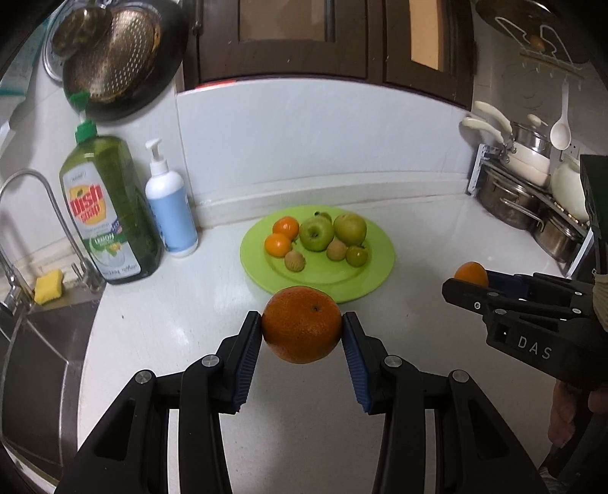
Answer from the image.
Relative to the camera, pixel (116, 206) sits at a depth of 0.225 m.
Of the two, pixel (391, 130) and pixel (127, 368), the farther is pixel (391, 130).
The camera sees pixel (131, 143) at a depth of 0.273 m.
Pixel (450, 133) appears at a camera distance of 0.436 m.
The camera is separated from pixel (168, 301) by 0.272 m.
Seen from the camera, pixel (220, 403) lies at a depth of 0.061 m.
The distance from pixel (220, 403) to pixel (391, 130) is 0.506 m.
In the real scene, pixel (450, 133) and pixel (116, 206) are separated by 0.692 m, point to point.
